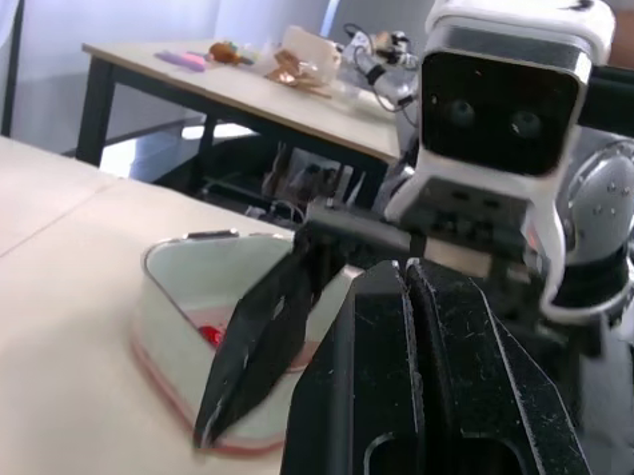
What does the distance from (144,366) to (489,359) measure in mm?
331

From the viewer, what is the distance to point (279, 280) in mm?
159

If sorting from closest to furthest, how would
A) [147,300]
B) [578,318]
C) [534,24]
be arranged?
[534,24] → [578,318] → [147,300]

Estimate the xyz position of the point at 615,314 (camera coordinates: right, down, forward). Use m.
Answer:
(0.154, 0.040, 0.258)

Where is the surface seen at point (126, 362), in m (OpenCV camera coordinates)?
(-0.125, 0.083, 0.356)

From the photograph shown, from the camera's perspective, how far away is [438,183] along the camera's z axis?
0.161 meters

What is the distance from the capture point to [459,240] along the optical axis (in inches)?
6.35

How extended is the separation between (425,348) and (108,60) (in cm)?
117.4

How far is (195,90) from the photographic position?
3.623ft

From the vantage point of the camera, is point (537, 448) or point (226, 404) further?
point (226, 404)

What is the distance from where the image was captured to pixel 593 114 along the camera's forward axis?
14.3cm

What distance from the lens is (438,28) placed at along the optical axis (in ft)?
0.450

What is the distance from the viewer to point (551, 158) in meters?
0.142

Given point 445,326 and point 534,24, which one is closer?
point 445,326

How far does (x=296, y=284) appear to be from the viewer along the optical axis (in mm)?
163

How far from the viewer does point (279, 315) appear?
152 mm

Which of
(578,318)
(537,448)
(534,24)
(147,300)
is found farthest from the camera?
(147,300)

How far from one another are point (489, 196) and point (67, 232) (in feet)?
1.435

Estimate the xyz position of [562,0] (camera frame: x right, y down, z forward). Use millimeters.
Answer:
(67, -64, 137)

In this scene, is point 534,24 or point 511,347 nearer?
point 511,347

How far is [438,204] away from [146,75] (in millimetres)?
1063

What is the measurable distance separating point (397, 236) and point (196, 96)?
102.2 cm
